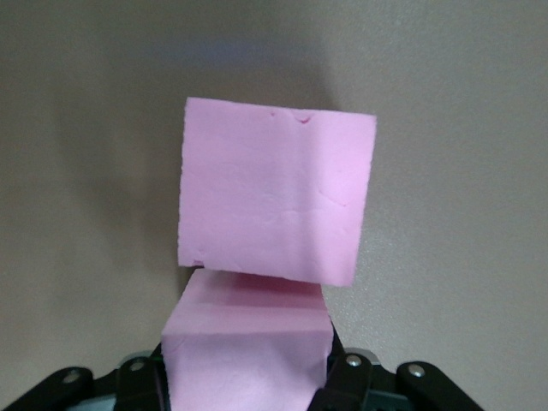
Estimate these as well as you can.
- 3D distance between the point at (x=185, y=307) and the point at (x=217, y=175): 0.05 m
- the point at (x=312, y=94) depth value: 0.16 m
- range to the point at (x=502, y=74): 0.16 m
